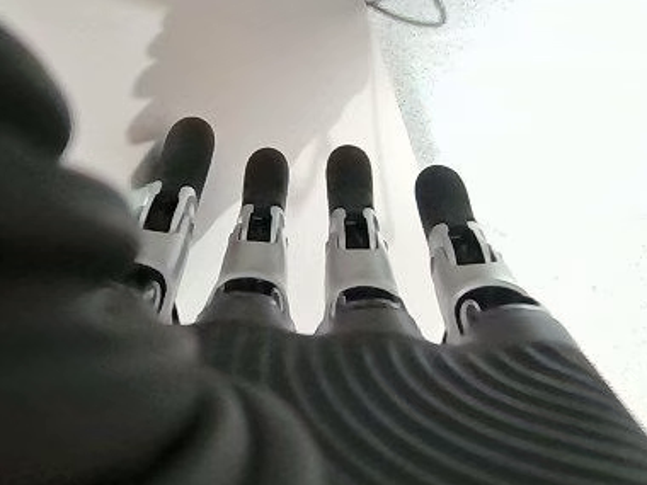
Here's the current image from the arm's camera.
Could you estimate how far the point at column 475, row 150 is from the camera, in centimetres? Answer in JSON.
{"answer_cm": 54.2}

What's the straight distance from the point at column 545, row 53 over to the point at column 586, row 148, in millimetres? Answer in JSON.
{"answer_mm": 102}

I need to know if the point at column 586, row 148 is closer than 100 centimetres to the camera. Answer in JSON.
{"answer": true}

